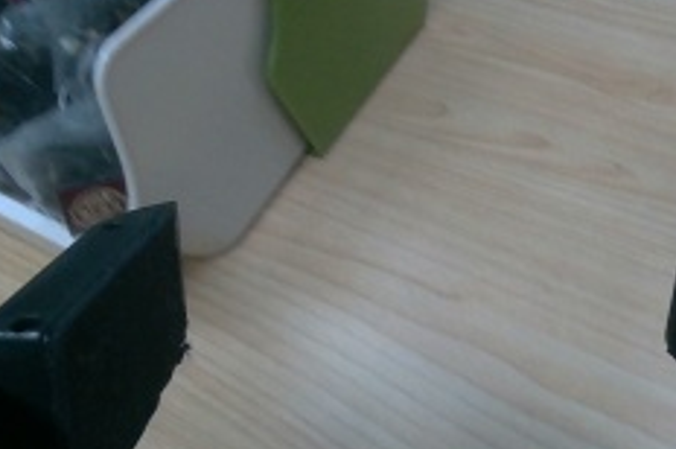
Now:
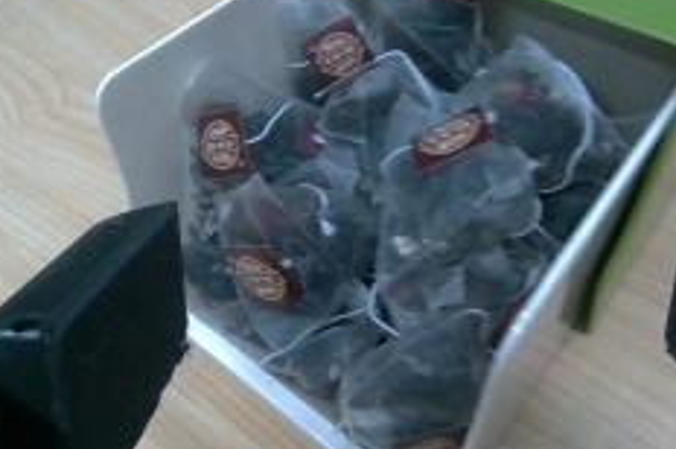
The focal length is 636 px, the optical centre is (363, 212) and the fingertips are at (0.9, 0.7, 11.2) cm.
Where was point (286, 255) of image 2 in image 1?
out of view
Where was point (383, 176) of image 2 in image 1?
out of view
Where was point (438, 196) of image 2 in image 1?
out of view
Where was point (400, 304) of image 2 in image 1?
[71, 93]
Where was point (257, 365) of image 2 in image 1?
out of view
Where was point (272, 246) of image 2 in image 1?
out of view
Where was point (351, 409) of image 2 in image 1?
[29, 178]
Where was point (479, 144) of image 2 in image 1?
out of view
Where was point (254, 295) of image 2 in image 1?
out of view
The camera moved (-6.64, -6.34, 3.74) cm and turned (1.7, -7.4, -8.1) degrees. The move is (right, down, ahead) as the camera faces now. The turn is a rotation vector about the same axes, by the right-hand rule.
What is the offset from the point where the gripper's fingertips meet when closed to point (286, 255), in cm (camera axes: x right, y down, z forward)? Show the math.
In image 1: out of view, so can't triangulate
Depth by eye ≈ 16.6 cm
Right of the camera = (x - centre x) * depth / focal length = (286 - 363) * 16.6 / 636 = -2.0 cm
Down from the camera = (y - centre y) * depth / focal length = (255 - 212) * 16.6 / 636 = 1.1 cm
Offset = (right, down, depth) - fingertips = (-2.0, 1.1, 16.6) - (0.9, 0.7, 11.2) = (-2.9, 0.4, 5.4) cm
Would the fingertips close on that exact spot? no
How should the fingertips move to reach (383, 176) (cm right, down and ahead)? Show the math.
In image 1: out of view, so can't triangulate
Depth by eye ≈ 18.3 cm
Right of the camera = (x - centre x) * depth / focal length = (383 - 363) * 18.3 / 636 = 0.6 cm
Down from the camera = (y - centre y) * depth / focal length = (176 - 212) * 18.3 / 636 = -1.0 cm
Offset = (right, down, depth) - fingertips = (0.6, -1.0, 18.3) - (0.9, 0.7, 11.2) = (-0.3, -1.7, 7.1) cm
Would the fingertips close on that exact spot? no
